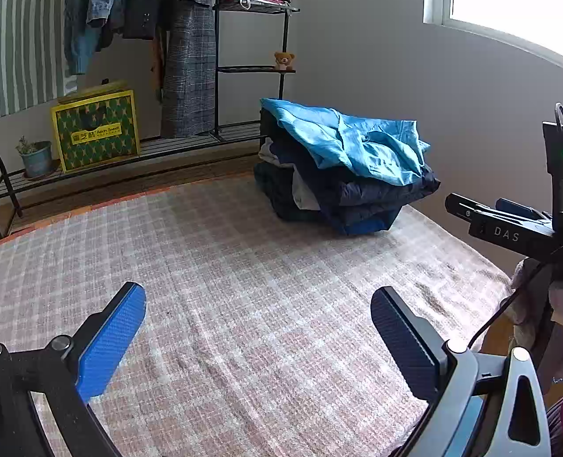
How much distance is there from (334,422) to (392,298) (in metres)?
0.247

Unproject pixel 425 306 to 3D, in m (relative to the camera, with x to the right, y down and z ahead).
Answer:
(0.246, 0.135, 0.400)

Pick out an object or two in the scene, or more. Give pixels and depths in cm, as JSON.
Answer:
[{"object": "checked mat", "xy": [236, 283], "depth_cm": 40.6}]

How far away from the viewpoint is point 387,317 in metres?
0.095

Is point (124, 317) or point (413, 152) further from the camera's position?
point (413, 152)

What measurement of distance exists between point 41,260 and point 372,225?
677 millimetres

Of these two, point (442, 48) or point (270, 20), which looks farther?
point (270, 20)

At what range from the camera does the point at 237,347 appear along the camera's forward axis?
318mm

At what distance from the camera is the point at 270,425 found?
0.793 feet

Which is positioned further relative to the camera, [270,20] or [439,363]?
[270,20]

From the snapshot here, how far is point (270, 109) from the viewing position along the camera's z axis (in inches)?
20.02

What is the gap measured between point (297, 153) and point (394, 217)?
0.791 ft

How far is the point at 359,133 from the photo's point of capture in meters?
0.505

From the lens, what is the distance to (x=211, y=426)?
23.3 cm

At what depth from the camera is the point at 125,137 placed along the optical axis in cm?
87.5

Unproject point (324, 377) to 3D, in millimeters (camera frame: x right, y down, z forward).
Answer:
(56, 184, 296)

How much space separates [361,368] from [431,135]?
1.028m

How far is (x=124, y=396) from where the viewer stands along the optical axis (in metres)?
0.238
